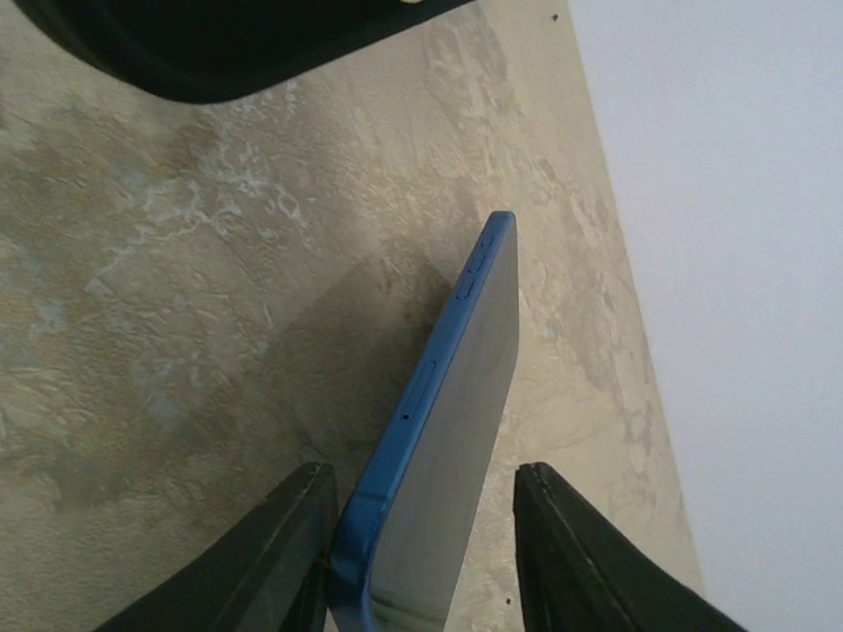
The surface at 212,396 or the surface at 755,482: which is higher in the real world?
The surface at 755,482.
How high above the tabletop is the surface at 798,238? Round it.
~4 in.
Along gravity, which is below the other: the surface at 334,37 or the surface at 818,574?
The surface at 334,37.
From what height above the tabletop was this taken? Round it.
~4 in.
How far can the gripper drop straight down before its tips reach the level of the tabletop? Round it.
~2 in.
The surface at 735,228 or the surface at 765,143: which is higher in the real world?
The surface at 765,143.
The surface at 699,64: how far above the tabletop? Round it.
~3 in.
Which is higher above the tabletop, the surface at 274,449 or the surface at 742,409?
The surface at 742,409.
